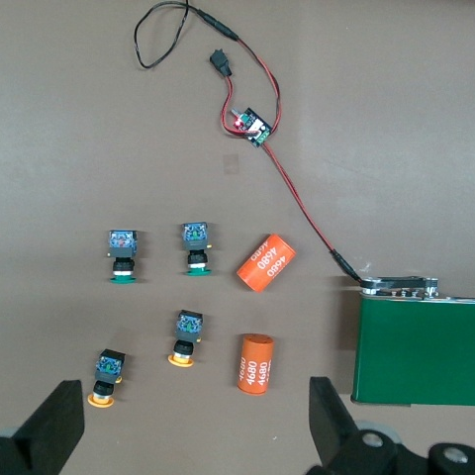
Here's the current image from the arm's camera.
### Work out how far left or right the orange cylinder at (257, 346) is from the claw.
Right 6.0 cm.

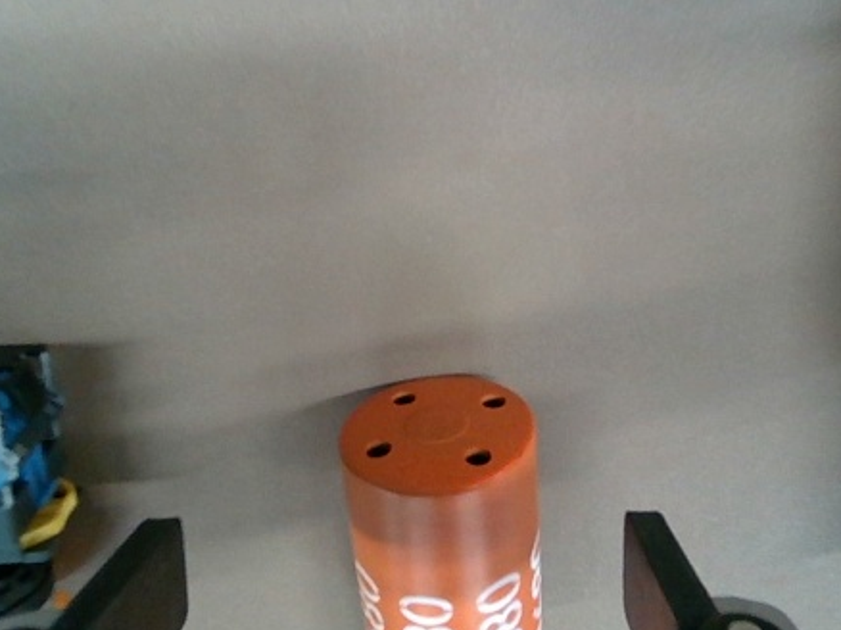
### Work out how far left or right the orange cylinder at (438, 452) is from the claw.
Right 0.7 cm.

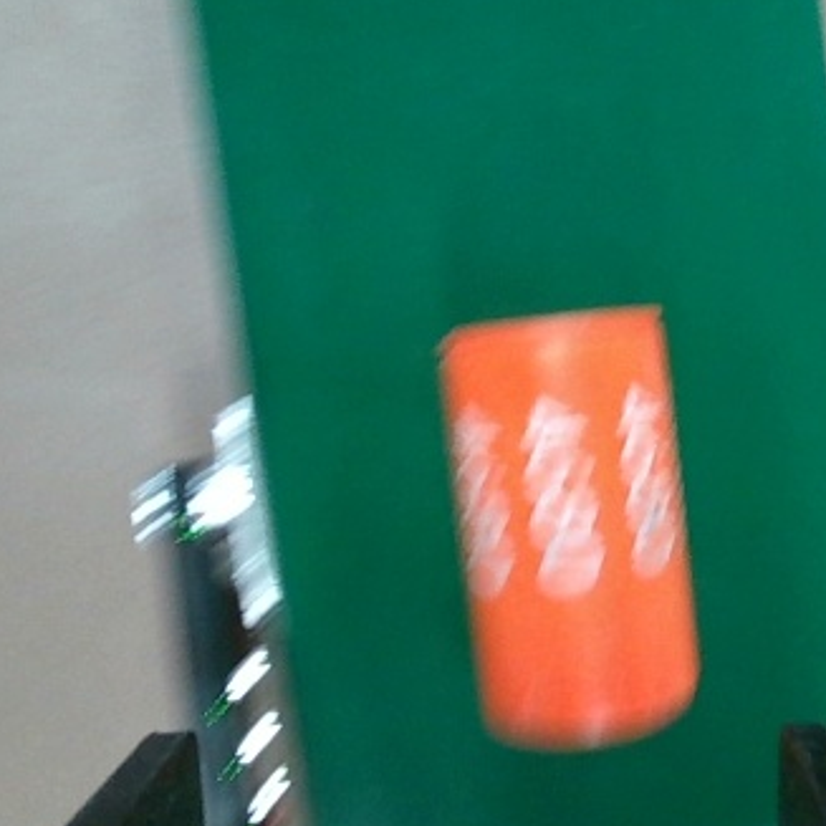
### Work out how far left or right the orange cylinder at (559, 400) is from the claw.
Right 1.0 cm.

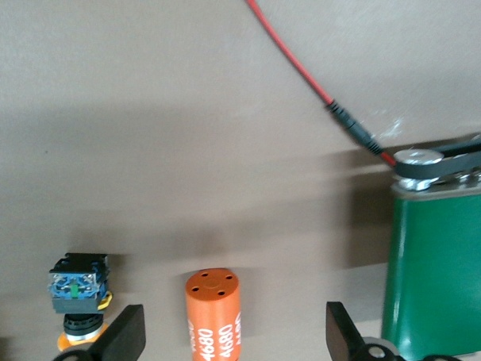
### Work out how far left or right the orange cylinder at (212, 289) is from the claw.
Left 2.6 cm.

